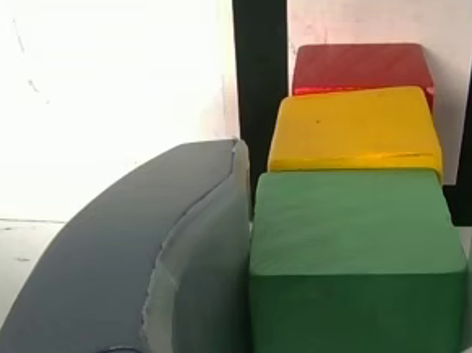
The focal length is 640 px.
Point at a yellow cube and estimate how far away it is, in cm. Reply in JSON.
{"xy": [357, 128], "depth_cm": 15.4}
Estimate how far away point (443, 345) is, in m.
0.115
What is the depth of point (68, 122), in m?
0.241
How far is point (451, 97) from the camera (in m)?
0.216
